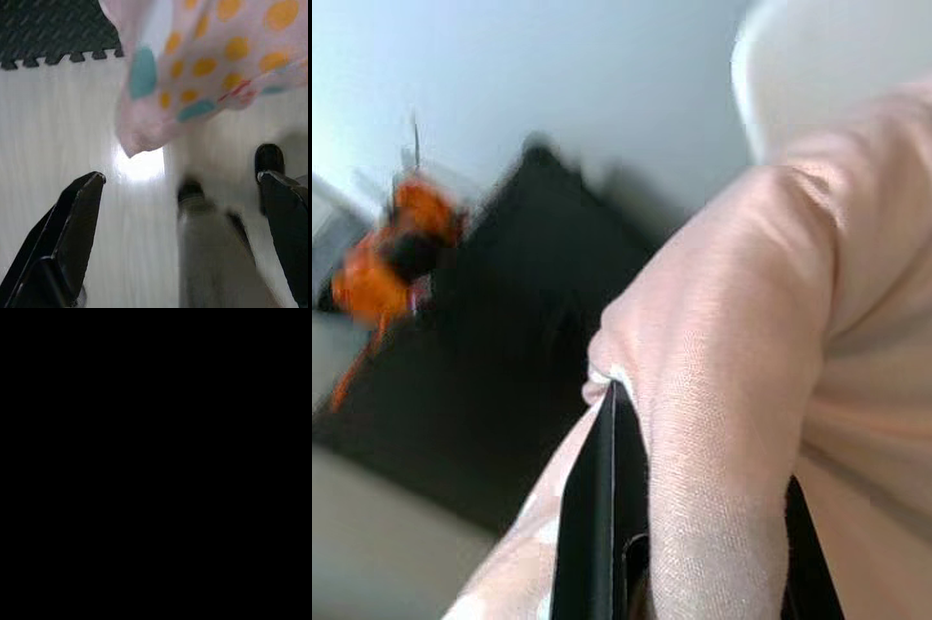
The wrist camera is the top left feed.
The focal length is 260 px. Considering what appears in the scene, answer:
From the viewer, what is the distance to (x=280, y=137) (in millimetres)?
596

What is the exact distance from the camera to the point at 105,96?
621 mm

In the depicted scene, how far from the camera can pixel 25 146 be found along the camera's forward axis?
2.138 feet

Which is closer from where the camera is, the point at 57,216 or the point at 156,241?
the point at 57,216

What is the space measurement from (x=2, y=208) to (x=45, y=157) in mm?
174

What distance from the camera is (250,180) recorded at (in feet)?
2.009

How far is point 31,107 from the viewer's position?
63.9 cm

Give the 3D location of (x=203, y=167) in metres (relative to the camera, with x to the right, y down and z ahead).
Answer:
(0.117, 0.031, 0.618)

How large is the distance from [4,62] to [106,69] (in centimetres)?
23.0

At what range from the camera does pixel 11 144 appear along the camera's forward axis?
655 millimetres

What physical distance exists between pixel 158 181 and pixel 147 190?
3.5cm

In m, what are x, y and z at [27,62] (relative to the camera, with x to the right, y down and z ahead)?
(-0.288, -0.208, 0.605)

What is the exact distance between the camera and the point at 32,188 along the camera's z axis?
65.5 cm

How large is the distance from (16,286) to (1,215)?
71.3 centimetres

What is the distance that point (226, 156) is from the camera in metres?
0.612

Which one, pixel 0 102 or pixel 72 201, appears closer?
pixel 72 201

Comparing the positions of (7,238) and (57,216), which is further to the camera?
(7,238)

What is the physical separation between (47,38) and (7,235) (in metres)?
0.487

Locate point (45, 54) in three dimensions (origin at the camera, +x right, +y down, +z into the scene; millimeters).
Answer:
(-240, -221, 590)

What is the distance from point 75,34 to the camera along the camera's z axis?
584mm

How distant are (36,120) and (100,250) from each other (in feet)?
1.156
